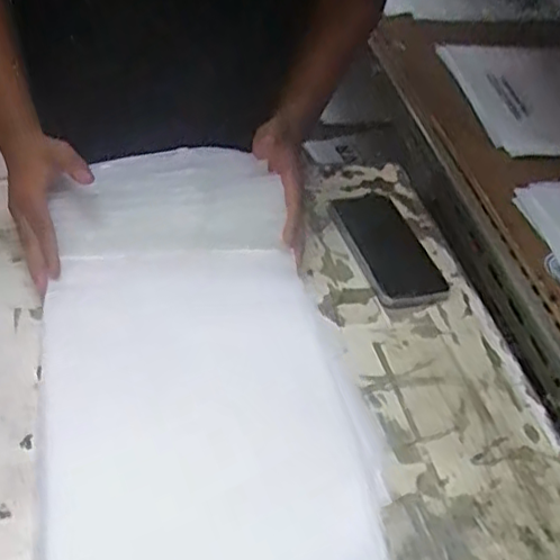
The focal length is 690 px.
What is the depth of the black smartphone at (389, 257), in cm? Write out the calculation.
Edges: (356, 197), (421, 305)
Physical span across the view ≈ 14.1 cm
Span in pixels = sqrt((421 - 356)^2 + (305 - 197)^2) = 126 px
Distance = focal length * physical span / span in pixels = 690 * 14.1 / 126 = 77.2 cm
